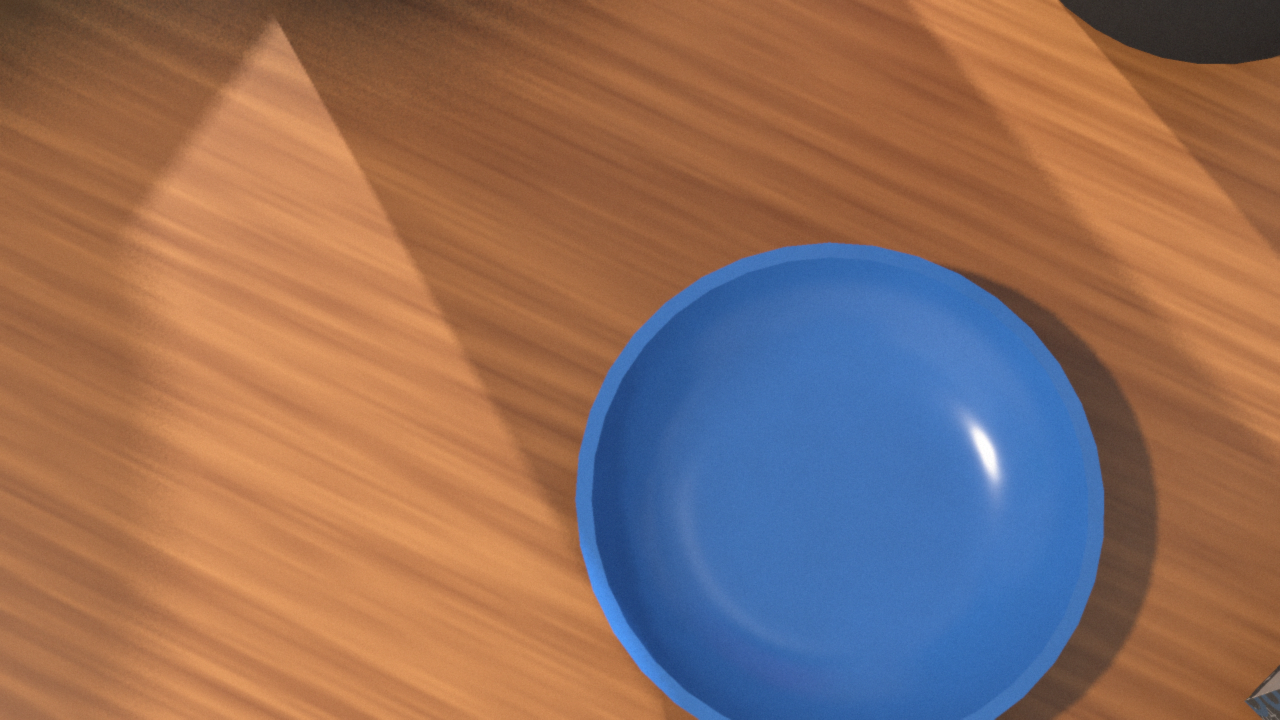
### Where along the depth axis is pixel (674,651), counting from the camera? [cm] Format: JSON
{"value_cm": 41.1}

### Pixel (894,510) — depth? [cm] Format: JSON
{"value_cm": 42.9}

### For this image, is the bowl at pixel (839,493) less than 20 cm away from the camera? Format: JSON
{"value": false}

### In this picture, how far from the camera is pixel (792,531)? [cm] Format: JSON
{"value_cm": 42.7}

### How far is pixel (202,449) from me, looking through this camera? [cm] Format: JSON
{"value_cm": 43.2}

